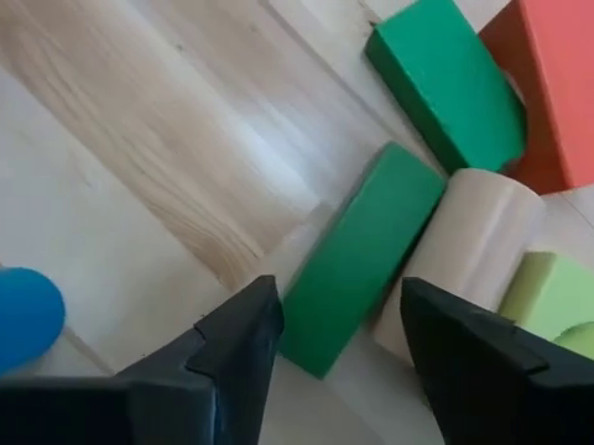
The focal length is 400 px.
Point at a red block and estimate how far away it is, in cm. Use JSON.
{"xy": [563, 87], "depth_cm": 11.1}
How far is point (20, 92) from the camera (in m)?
0.126
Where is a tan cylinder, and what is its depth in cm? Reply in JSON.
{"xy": [470, 252], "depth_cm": 11.2}
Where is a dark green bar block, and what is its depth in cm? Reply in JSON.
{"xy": [359, 261], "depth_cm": 12.0}
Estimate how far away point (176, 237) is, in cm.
12.9
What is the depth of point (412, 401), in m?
0.134
